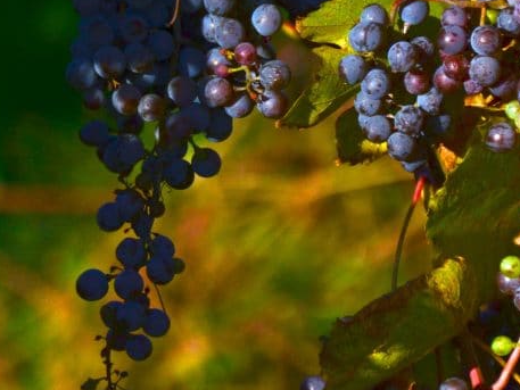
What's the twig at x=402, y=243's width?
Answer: 0.3 cm.
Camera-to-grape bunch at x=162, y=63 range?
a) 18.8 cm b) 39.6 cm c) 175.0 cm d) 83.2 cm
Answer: d) 83.2 cm
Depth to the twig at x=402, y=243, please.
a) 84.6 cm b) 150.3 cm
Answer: a) 84.6 cm
